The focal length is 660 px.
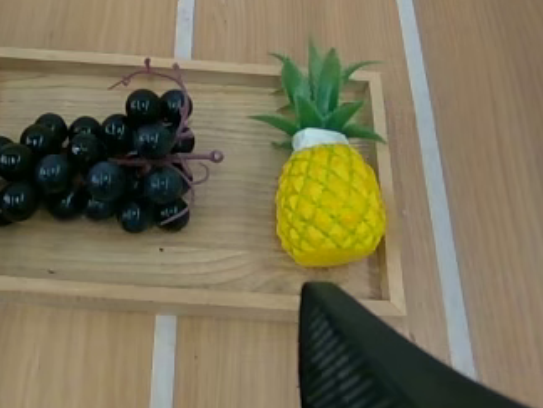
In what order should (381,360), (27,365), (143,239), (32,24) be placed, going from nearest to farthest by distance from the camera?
(381,360) → (27,365) → (143,239) → (32,24)

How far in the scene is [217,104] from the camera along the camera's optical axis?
42.2 centimetres

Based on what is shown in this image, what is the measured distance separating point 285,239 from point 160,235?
77mm

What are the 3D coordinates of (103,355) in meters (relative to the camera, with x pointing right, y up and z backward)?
(-0.092, -0.082, -0.358)

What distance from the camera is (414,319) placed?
39.1cm

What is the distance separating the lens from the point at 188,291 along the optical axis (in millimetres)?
355

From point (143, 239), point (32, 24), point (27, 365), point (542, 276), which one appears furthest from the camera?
point (32, 24)

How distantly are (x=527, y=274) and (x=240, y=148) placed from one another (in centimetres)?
18.6

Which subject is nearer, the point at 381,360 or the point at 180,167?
the point at 381,360

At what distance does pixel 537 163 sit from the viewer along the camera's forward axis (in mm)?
445

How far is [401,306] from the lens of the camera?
36.8cm

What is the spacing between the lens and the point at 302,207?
344mm

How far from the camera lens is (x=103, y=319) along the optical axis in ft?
1.20

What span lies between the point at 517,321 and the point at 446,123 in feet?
0.43

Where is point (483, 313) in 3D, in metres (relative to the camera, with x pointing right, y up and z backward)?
(0.120, -0.061, -0.399)

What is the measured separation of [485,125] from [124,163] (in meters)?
0.24

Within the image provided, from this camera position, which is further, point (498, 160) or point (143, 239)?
point (498, 160)

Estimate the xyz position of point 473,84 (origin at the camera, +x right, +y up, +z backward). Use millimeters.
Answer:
(139, 83, -464)

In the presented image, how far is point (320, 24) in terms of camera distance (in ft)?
1.54

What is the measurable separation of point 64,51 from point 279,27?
0.506 ft

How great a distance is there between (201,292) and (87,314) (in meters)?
0.07

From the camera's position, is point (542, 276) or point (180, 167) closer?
point (180, 167)

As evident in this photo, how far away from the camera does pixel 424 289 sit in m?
0.40
